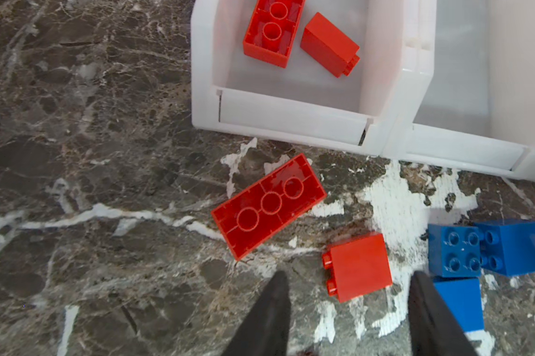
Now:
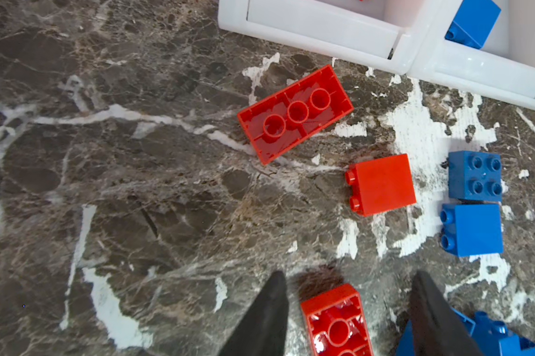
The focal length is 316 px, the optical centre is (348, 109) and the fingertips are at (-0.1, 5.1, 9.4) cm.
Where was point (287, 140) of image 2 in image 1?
[261, 231]
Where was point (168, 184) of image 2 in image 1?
[147, 278]
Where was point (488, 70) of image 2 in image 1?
[461, 148]
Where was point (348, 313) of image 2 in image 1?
out of view
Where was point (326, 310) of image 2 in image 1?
out of view
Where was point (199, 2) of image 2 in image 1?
[179, 94]
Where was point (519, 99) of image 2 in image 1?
[496, 171]
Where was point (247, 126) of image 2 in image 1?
[221, 222]
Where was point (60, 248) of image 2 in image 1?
[43, 352]
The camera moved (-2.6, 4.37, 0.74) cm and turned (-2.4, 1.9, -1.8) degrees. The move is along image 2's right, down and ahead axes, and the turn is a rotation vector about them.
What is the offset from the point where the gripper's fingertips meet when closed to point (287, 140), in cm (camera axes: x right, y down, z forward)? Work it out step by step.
Match in image 1: (261, 231)
Lens distortion: small
With the camera's turn undone = (261, 231) rotated by (2.4, -1.9, 1.8) degrees = (247, 214)
Parallax in y = 214 − 140 = 74 px
Pixels from centre = 214 − 109 = 105 px
Depth = (focal length × move down − pixels from centre × move ahead) ÷ parallax = (316 × 4.37 − 105 × 0.74) ÷ 74 = (1380.92 − 77.7) ÷ 74 = 1303.22 ÷ 74 = 17.6 cm
Right of the camera = (x − centre x) × depth ÷ focal length = (287 − 348) × 17.6 ÷ 316 = -3.4 cm
Down from the camera = (y − centre y) × depth ÷ focal length = (140 − 109) × 17.6 ÷ 316 = 1.7 cm
Offset = (right, down, depth) − fingertips = (-3.4, 1.7, 17.6) − (-0.1, 5.1, 9.4) = (-3.3, -3.4, 8.2) cm
Between the fingers? no
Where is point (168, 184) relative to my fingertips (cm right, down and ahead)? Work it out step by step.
Match in image 1: (147, 278)
Lens distortion: small
With the camera's turn undone = (147, 278) rotated by (2.4, -1.9, 1.8) degrees = (131, 258)
Parallax in y = 258 − 184 = 74 px
Pixels from centre = 258 − 109 = 149 px
Depth = (focal length × move down − pixels from centre × move ahead) ÷ parallax = (316 × 4.37 − 149 × 0.74) ÷ 74 = (1380.92 − 110.26) ÷ 74 = 1270.66 ÷ 74 = 17.2 cm
Right of the camera ≈ -9.8 cm
Down from the camera ≈ 3.8 cm
Offset = (right, down, depth) − fingertips = (-9.8, 3.8, 17.2) − (-0.1, 5.1, 9.4) = (-9.7, -1.3, 7.8) cm
Between the fingers? no
